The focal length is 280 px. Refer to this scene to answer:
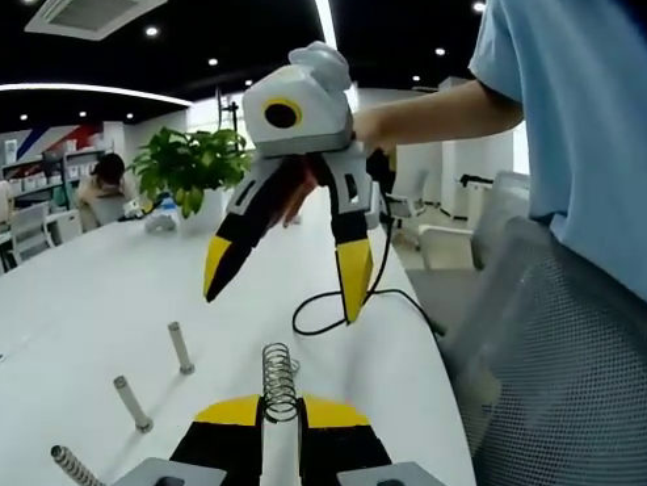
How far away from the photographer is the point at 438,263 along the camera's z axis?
7.928ft

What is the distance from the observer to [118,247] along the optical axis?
2.143ft

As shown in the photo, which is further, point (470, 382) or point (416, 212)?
point (416, 212)

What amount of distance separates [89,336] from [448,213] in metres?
4.960

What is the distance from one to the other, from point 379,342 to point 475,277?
963mm

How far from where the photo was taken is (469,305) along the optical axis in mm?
266

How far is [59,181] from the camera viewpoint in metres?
2.694

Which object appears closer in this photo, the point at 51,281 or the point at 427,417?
the point at 427,417

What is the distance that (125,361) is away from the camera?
230 mm

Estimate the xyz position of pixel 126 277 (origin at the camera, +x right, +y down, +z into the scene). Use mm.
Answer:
(-392, 63, 451)

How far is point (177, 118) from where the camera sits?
5.264 meters

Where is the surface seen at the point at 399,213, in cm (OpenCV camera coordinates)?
(79.5, -31.4, 280.8)

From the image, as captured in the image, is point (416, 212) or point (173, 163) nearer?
point (173, 163)

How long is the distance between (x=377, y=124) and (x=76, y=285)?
2.045 feet

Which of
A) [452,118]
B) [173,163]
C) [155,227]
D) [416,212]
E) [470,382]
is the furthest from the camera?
[416,212]

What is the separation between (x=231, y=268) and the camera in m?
0.199

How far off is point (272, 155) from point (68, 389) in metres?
0.322

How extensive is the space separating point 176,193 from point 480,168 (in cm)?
460.3

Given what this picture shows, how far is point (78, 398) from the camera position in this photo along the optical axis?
161 mm

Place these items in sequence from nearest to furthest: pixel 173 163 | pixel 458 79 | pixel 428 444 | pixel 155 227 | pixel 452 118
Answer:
pixel 428 444
pixel 452 118
pixel 173 163
pixel 155 227
pixel 458 79

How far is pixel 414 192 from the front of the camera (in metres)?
2.782

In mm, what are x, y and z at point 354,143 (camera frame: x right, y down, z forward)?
(26, -77, 207)

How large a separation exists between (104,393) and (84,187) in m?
1.550
